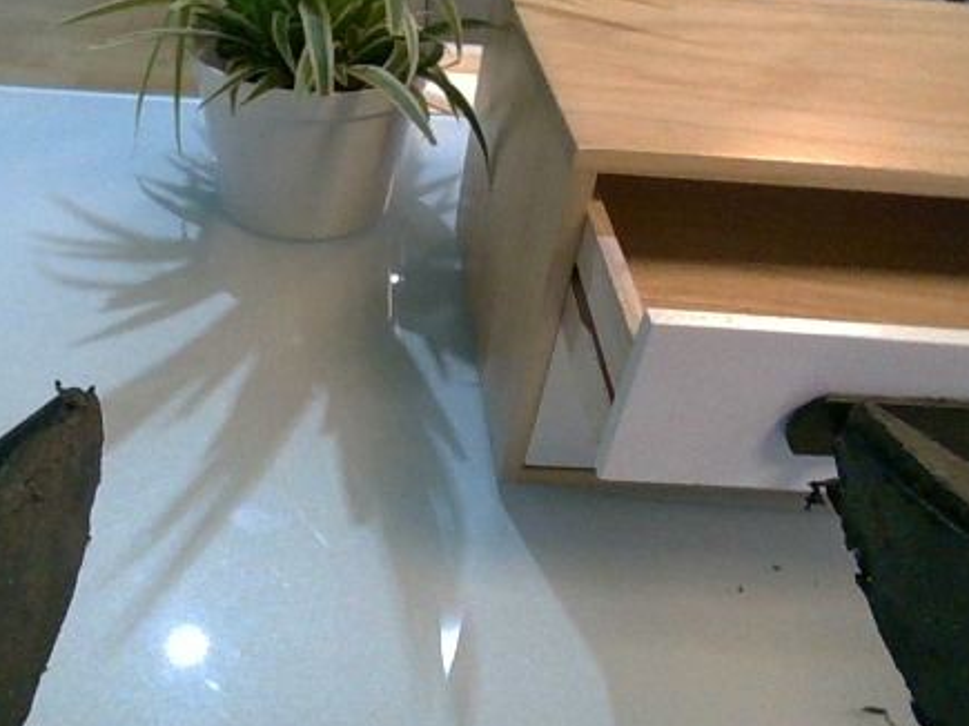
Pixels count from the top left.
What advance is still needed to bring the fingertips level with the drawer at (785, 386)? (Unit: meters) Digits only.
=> 0.166
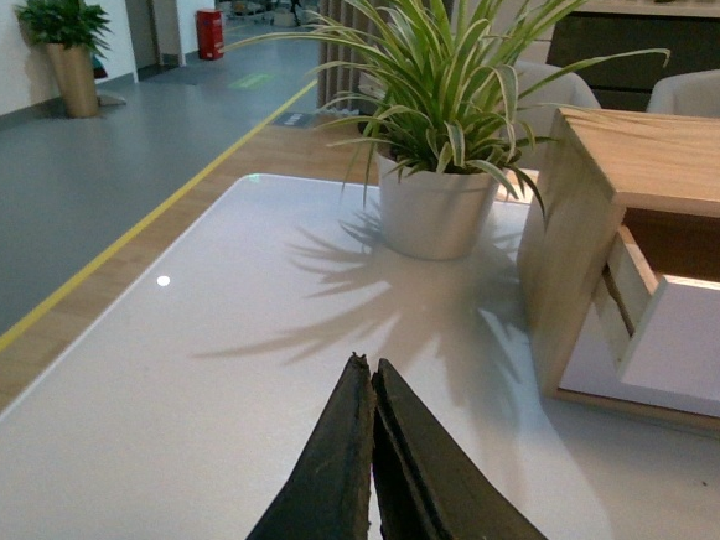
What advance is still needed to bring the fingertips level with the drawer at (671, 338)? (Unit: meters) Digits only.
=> 0.153
